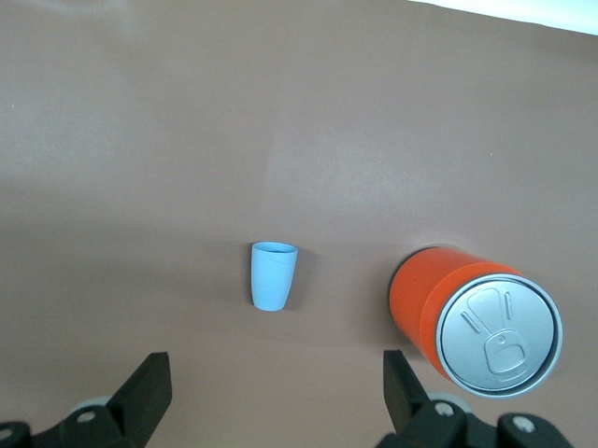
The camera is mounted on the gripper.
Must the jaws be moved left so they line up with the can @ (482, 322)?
No.
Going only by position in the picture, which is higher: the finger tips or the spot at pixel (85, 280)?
The spot at pixel (85, 280).
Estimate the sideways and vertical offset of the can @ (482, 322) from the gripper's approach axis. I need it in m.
Right by 0.244 m, then down by 0.097 m.
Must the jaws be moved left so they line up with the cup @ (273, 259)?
Yes.
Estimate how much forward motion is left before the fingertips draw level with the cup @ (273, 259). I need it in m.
Roughly 0.417 m.
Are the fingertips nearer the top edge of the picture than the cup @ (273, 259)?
No.
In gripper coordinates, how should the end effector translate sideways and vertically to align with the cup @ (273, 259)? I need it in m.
Left by 0.030 m, then down by 0.043 m.
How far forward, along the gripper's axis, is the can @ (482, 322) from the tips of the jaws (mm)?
Roughly 281 mm.
